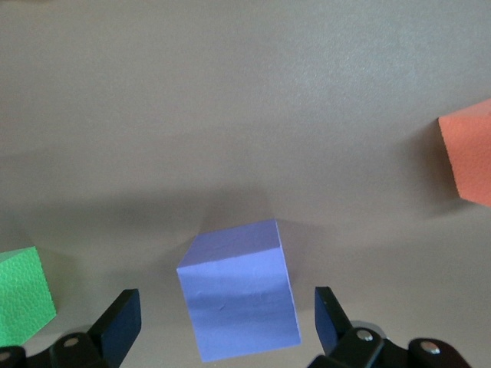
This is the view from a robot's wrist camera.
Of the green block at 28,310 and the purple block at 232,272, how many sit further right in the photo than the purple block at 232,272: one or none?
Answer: none
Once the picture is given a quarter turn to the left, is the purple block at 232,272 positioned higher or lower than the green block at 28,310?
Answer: higher
